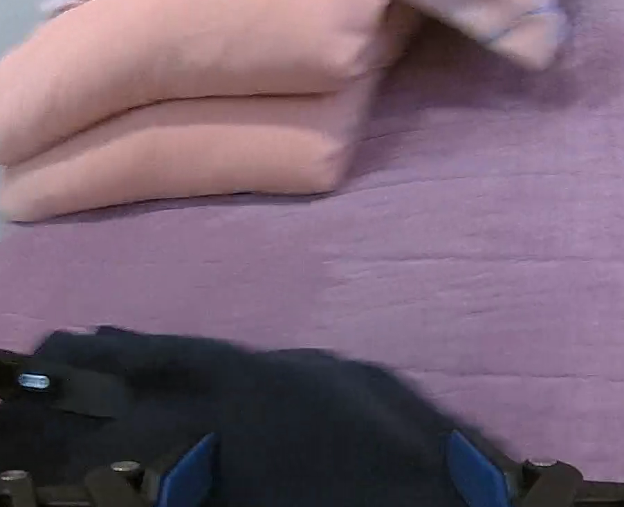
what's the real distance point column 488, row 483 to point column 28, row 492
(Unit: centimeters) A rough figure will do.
about 9 centimeters

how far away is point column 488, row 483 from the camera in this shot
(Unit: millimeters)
about 99 millimeters

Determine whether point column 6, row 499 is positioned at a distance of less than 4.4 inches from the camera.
yes

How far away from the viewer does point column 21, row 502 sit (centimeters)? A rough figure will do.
about 7 centimeters

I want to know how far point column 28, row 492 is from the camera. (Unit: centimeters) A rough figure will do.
about 7 centimeters

